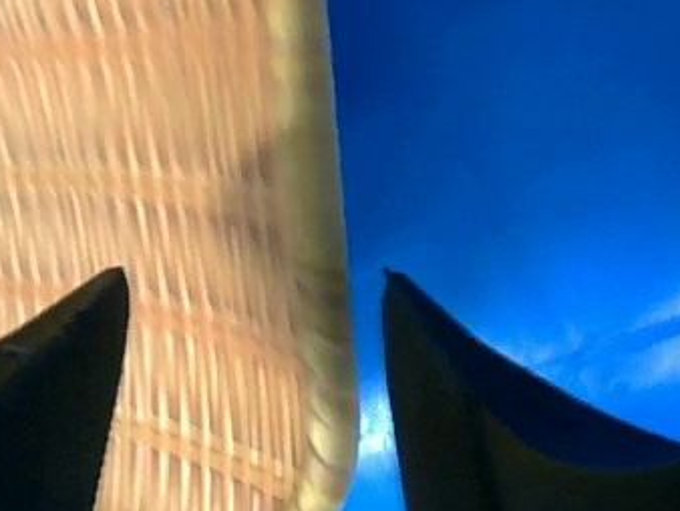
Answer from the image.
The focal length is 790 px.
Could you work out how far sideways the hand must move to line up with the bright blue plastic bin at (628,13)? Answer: right by 0.088 m
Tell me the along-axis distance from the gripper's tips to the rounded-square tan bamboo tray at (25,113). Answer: around 0.061 m
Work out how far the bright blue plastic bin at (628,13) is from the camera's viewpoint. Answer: around 0.188 m
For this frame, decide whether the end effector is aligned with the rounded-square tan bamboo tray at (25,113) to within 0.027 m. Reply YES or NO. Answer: NO
